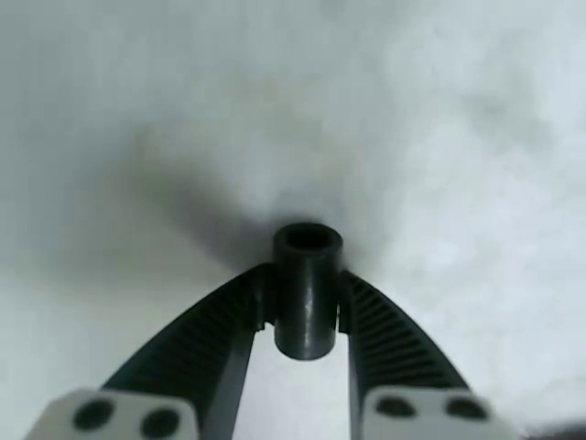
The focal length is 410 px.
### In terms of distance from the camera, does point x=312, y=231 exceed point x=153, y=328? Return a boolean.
False

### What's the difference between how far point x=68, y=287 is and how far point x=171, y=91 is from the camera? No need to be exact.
4 centimetres

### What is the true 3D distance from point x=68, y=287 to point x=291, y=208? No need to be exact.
9 centimetres

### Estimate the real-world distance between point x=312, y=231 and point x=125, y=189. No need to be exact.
6 centimetres

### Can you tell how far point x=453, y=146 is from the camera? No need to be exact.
11 centimetres

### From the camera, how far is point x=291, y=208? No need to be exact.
13 centimetres

